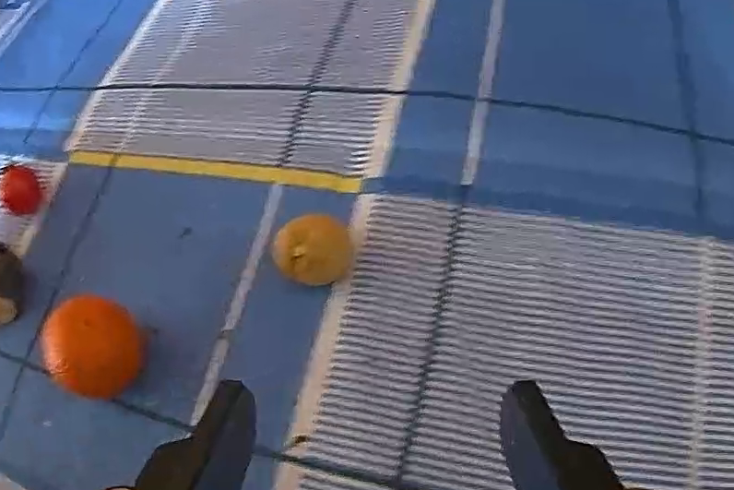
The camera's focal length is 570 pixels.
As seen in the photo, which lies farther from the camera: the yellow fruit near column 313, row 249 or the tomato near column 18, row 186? The tomato is further away.
